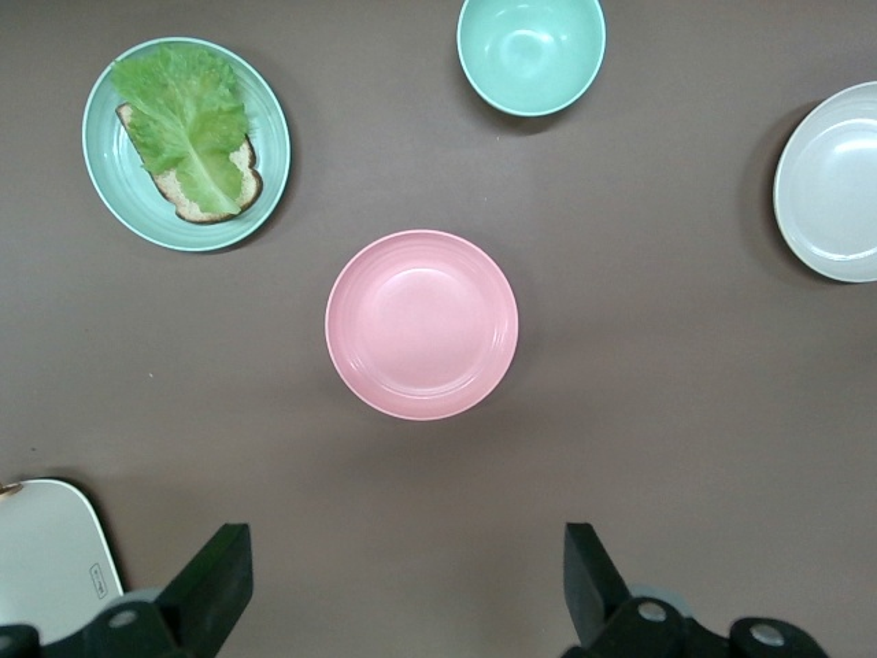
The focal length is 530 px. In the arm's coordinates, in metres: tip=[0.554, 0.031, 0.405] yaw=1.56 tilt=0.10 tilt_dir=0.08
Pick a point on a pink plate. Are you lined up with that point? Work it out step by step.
Pink plate: pixel (422, 322)
Where the gripper would land: (429, 320)
Offset right in the image ≈ -0.008 m
Offset up in the image ≈ -0.002 m
Image right, in the arm's axes = (cos(yaw), sin(yaw)) = (cos(1.56), sin(1.56)) = (0.011, 1.000)
Image up, in the arm's axes = (-sin(yaw), cos(yaw)) = (-1.000, 0.011)
Move = offset right * image right + offset up * image up = -0.008 * (0.011, 1.000) + (-0.002) * (-1.000, 0.011) = (0.002, -0.008) m
New position = tip + move = (0.554, 0.031) + (0.002, -0.008) = (0.556, 0.023) m
Distance to move = sqrt(0.002^2 + (-0.008)^2) = 0.008 m
Lined up (within 0.02 m)? 0.008 < 0.02, so yes
